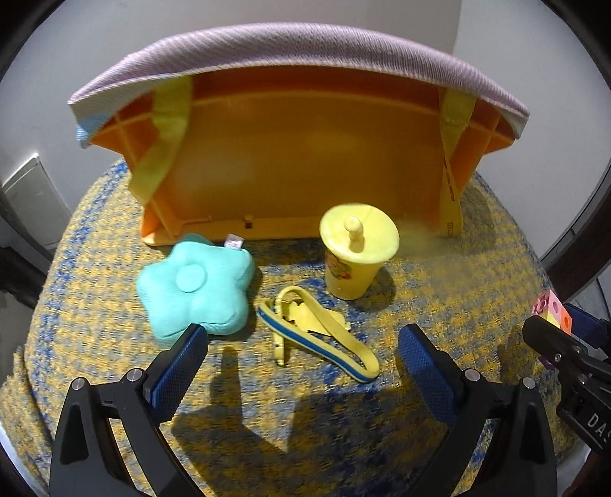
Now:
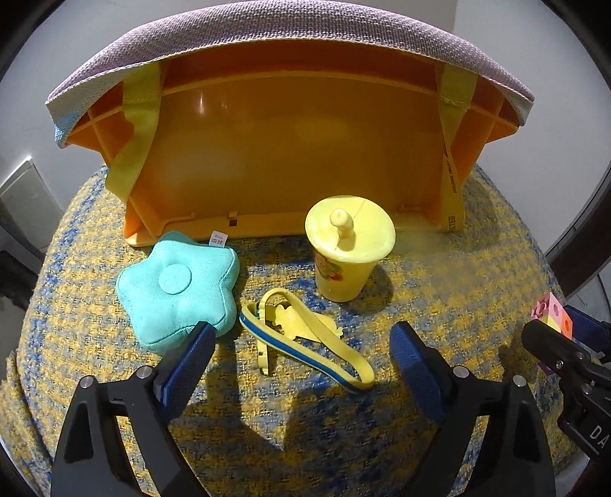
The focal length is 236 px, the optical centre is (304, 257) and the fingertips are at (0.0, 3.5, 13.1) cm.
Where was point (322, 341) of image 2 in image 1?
[332, 334]
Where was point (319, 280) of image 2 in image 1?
[329, 279]
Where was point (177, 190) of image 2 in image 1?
[196, 193]
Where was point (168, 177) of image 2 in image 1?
[189, 181]
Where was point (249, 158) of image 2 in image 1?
[266, 166]
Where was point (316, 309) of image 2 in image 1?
[326, 306]
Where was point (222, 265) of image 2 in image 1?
[236, 266]
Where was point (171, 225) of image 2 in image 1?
[189, 226]
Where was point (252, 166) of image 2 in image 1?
[269, 173]
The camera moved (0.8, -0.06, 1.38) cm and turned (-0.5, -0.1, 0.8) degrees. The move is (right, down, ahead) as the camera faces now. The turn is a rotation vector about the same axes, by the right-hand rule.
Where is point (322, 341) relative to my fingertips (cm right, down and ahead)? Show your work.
Same point in image 1: (332, 334)
Lens distortion: small
With the camera's turn undone = (332, 334) rotated by (0.5, 0.1, -0.8) degrees = (333, 331)
Disparity in x = 333 - 322 = 11 px
Pixels from centre = 333 - 304 = 29 px
Depth = (focal length * move right - pixels from centre * move ahead) / disparity = (236 * 0.8 - 29 * 1.38) / 11 = (188.8 - 40.02) / 11 = 148.78 / 11 = 13.5 cm
Right of the camera ≈ 1.1 cm
Down from the camera ≈ 5.0 cm
From the fingertips = (right, down, depth) - fingertips = (1.1, 5.0, 13.5) - (0.0, 3.5, 13.1) = (1.1, 1.5, 0.4) cm
Between the fingers? maybe
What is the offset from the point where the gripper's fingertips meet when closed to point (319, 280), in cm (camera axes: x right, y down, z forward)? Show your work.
Same point in image 1: (329, 279)
Lens distortion: small
With the camera's turn undone = (329, 279) rotated by (0.5, 0.1, -0.8) degrees = (330, 277)
Disparity in x = 330 - 319 = 11 px
Pixels from centre = 330 - 304 = 26 px
Depth = (focal length * move right - pixels from centre * move ahead) / disparity = (236 * 0.8 - 26 * 1.38) / 11 = (188.8 - 35.88) / 11 = 152.92 / 11 = 13.9 cm
Right of the camera = (x - centre x) * depth / focal length = (319 - 304) * 13.9 / 236 = 0.9 cm
Down from the camera = (y - centre y) * depth / focal length = (280 - 257) * 13.9 / 236 = 1.4 cm
From the fingertips = (right, down, depth) - fingertips = (0.9, 1.4, 13.9) - (0.0, 3.5, 13.1) = (0.9, -2.1, 0.8) cm
Between the fingers? no
